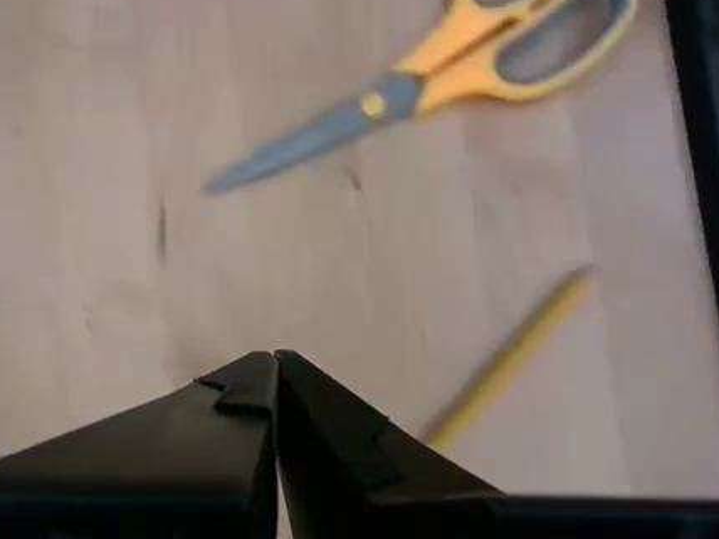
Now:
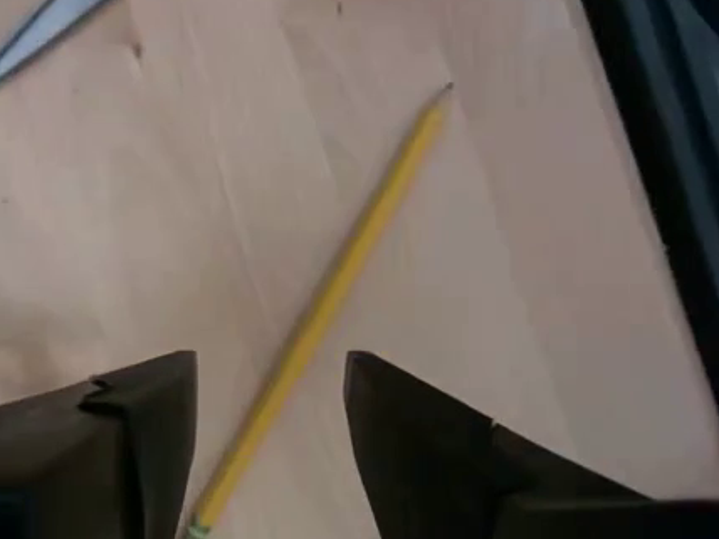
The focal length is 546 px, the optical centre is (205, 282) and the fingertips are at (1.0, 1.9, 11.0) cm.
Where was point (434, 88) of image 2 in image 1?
[579, 262]
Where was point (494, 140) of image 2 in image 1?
[620, 316]
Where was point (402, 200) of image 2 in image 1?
[541, 344]
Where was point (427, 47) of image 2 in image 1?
[579, 234]
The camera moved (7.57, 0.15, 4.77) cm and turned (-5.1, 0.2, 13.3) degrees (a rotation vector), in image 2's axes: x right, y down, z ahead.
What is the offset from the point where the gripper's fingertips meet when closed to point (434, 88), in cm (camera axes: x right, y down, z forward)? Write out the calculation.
In image 1: (579, 262)
Lens distortion: small
With the camera's turn undone = (579, 262) rotated by (5.1, -0.2, -13.3) degrees = (561, 127)
Parallax in x = 561 - 434 = 127 px
Pixels from centre = 561 - 205 = 356 px
Depth = (focal length × move right - pixels from centre × move ahead) / parallax = (546 × 7.57 - 356 × 4.77) / 127 = (4133.22 - 1698.12) / 127 = 2435.1 / 127 = 19.2 cm
Right of the camera = (x - centre x) × depth / focal length = (434 - 205) × 19.2 / 546 = 8.1 cm
Down from the camera = (y - centre y) × depth / focal length = (88 - 282) × 19.2 / 546 = -6.8 cm
Offset = (right, down, depth) - fingertips = (8.1, -6.8, 19.2) - (1.0, 1.9, 11.0) = (7.1, -8.7, 8.2) cm
Between the fingers? no
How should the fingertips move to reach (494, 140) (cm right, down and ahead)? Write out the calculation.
In image 1: (620, 316)
Lens distortion: small
With the camera's turn undone = (620, 316) rotated by (5.1, -0.2, -13.3) degrees = (611, 171)
Parallax in x = 611 - 494 = 117 px
Pixels from centre = 611 - 205 = 406 px
Depth = (focal length × move right - pixels from centre × move ahead) / parallax = (546 × 7.57 - 406 × 4.77) / 117 = (4133.22 - 1936.62) / 117 = 2196.6 / 117 = 18.8 cm
Right of the camera = (x - centre x) × depth / focal length = (494 - 205) × 18.8 / 546 = 10.0 cm
Down from the camera = (y - centre y) × depth / focal length = (140 - 282) × 18.8 / 546 = -4.9 cm
Offset = (right, down, depth) - fingertips = (10.0, -4.9, 18.8) - (1.0, 1.9, 11.0) = (9.0, -6.8, 7.8) cm
Between the fingers? no
